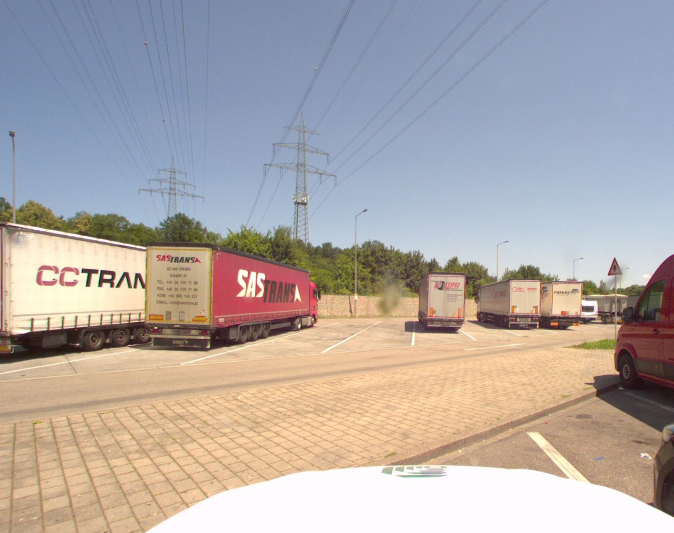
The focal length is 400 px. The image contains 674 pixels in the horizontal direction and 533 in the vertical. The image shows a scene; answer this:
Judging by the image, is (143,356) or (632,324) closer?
(632,324)

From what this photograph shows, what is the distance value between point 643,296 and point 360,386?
5.52m

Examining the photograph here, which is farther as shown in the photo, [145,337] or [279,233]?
[279,233]

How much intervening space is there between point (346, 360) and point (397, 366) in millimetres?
2514

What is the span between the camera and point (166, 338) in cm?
1640

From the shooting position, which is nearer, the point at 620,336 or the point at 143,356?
the point at 620,336

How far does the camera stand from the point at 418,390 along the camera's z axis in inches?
271

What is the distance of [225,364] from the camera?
1286 cm

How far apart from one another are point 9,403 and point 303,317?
20978 mm

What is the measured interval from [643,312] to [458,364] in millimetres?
4412

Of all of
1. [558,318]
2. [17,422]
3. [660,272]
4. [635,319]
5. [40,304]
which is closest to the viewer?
[17,422]

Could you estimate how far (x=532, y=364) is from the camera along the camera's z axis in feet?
31.6

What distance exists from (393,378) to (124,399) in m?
4.86

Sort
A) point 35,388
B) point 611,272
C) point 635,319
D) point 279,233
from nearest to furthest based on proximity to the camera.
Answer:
point 635,319, point 35,388, point 611,272, point 279,233

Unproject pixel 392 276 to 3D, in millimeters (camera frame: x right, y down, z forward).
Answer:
(8206, 1456, 57045)

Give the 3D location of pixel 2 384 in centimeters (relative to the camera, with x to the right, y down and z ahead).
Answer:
(-727, 266, 1022)

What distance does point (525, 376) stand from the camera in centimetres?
794

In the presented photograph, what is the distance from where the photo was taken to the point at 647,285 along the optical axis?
256 inches

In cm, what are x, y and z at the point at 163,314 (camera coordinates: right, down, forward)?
(-632, 184, 1642)

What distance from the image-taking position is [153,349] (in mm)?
16947

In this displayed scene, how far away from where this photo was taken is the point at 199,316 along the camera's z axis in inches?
638

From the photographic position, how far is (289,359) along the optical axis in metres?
13.8

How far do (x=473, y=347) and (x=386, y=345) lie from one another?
407 centimetres
